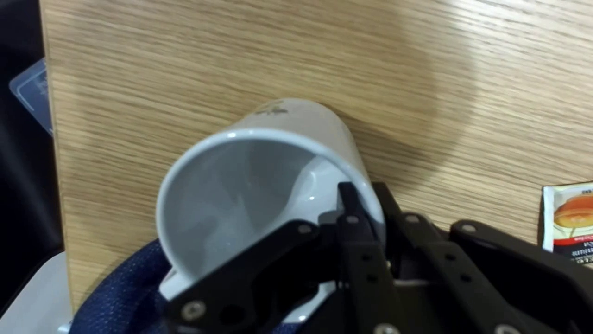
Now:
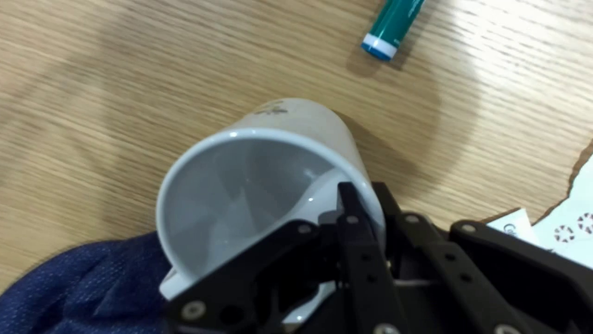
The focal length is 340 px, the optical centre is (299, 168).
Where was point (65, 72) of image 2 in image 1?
[141, 44]
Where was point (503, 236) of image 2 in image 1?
on the gripper
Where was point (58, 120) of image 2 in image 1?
[137, 101]
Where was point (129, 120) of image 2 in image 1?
[217, 92]
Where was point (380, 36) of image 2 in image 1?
out of view
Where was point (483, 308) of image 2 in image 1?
on the gripper
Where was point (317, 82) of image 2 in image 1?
[437, 20]
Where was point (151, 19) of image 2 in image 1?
out of view
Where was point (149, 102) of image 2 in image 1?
[239, 68]
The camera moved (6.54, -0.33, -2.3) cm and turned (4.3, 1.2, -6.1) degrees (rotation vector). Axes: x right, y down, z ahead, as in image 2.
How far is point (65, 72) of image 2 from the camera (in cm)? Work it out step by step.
Same point in image 1: (141, 44)
Lens distortion: small
Corrected for the turn = (141, 44) rotated by (-4.3, -1.2, 6.1) degrees = (149, 55)
Parallax in x = 149 - 65 = 84 px
Pixels from centre = 149 - 299 = -150 px
Depth = (focal length * move right - pixels from centre * move ahead) / parallax = (340 * 6.54 - (-150) * (-2.3)) / 84 = (2223.6 - 345) / 84 = 1878.6 / 84 = 22.4 cm
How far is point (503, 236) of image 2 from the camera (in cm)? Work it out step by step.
Same point in image 1: it moves with the camera, so can't triangulate
Estimated depth ~ 11.6 cm
